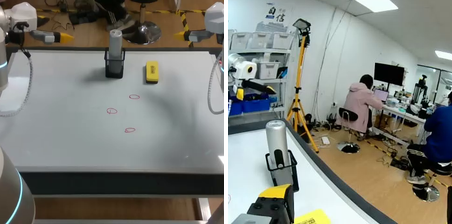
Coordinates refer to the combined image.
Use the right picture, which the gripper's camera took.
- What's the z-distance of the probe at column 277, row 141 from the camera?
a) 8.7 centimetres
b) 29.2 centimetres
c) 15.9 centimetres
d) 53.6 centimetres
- b) 29.2 centimetres
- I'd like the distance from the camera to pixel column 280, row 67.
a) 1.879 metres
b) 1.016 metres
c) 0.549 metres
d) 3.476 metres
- a) 1.879 metres
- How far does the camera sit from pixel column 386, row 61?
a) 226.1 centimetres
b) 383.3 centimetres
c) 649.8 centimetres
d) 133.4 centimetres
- b) 383.3 centimetres
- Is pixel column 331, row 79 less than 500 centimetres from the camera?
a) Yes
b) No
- a) Yes
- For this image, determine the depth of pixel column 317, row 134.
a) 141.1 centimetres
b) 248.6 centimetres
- b) 248.6 centimetres
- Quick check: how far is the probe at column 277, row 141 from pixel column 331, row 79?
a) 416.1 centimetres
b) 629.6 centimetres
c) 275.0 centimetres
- c) 275.0 centimetres
